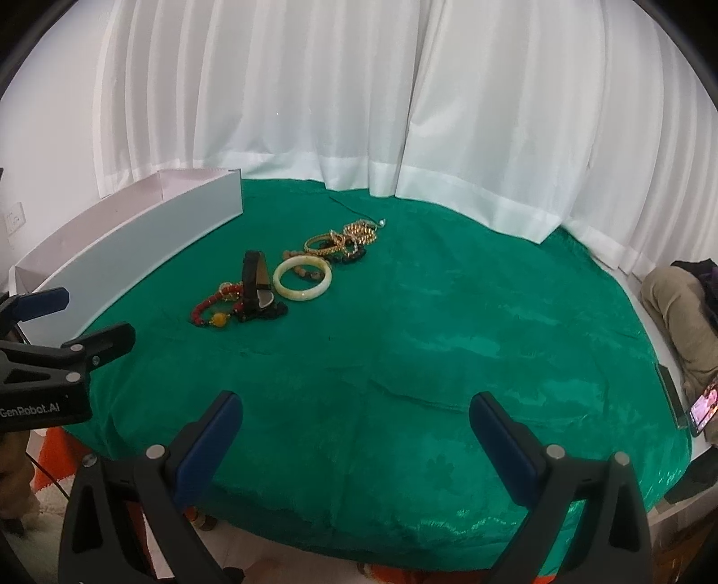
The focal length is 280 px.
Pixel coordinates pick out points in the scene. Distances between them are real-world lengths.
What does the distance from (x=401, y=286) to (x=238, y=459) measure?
11.98 inches

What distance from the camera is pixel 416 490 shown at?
0.20 metres

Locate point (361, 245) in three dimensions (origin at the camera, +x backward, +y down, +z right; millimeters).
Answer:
(-464, -108, 11)

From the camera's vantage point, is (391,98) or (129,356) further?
(391,98)

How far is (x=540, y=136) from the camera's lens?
0.45 metres

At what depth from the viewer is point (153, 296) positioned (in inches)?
12.84

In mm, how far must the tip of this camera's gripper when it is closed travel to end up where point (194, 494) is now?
88

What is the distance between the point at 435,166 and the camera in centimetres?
61.8

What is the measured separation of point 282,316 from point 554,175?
2.289 ft

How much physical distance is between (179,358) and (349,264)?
0.28 meters

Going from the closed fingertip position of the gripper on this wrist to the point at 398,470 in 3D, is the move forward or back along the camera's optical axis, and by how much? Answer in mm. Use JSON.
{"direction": "forward", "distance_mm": 81}

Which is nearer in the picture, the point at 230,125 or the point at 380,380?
the point at 380,380

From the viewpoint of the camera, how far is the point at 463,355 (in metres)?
0.31

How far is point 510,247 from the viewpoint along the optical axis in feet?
1.80

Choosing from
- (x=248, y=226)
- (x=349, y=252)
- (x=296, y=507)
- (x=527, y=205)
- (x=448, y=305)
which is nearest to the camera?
(x=296, y=507)

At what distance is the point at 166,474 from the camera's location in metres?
0.05

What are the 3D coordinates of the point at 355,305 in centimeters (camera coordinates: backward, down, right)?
(-35.7, -0.5, 0.0)

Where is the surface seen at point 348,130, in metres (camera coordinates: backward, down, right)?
(-0.592, -0.450, -0.016)

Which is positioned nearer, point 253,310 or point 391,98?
point 253,310

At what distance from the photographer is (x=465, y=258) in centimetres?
47.8

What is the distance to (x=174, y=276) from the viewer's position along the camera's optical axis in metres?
0.36

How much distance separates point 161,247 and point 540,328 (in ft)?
2.02

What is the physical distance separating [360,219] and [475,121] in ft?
1.30

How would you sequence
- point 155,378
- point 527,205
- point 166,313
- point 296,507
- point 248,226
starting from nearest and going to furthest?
point 296,507 → point 155,378 → point 166,313 → point 248,226 → point 527,205

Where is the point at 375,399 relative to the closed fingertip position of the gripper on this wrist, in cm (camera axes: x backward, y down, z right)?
(-13.1, 5.1, 1.9)

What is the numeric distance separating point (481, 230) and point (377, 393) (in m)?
0.51

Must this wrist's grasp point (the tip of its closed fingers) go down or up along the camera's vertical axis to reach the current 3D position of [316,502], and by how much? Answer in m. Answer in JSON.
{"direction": "down", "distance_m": 0.120}
